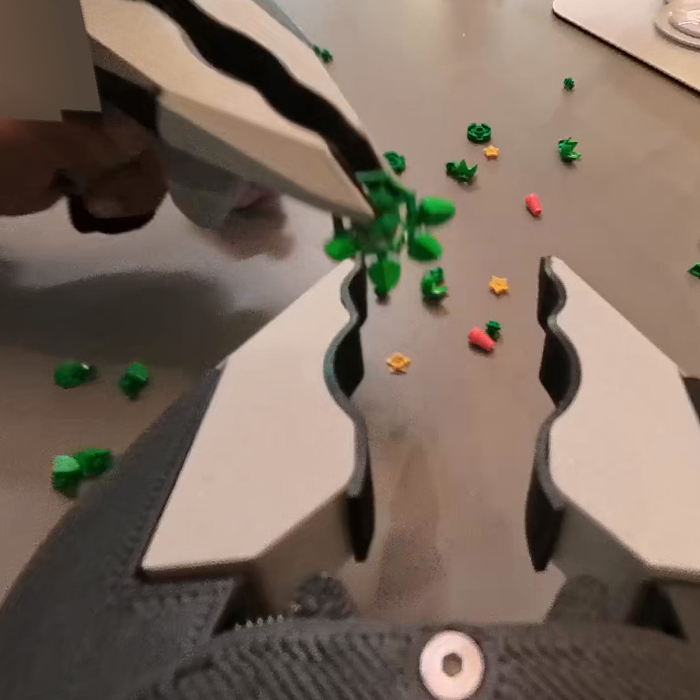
Q: How far from point [620, 41] is point [294, 538]?
(1) 17.8 inches (2) 9.6 inches
A: (1)
Q: How far from point [239, 111] is point [288, 496]?
(1) 7.6 inches (2) 4.7 inches
A: (2)
Q: How far from point [326, 463] is point [627, 305]?
(1) 8.2 inches (2) 3.8 inches
A: (1)
